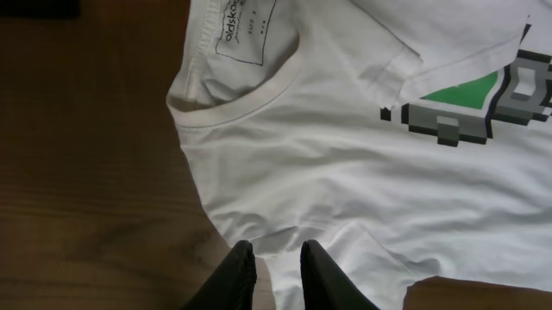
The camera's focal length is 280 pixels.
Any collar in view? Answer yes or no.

Yes.

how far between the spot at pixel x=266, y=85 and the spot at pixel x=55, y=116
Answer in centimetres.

The distance from the spot at pixel x=266, y=85 to the spot at pixel x=55, y=116 is 17.6 cm.

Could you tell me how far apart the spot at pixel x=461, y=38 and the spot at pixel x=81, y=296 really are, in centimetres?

A straight line from the spot at pixel x=461, y=38 to the spot at pixel x=81, y=296 would be 41.7 cm long.

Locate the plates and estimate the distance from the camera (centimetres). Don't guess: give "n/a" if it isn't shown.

n/a

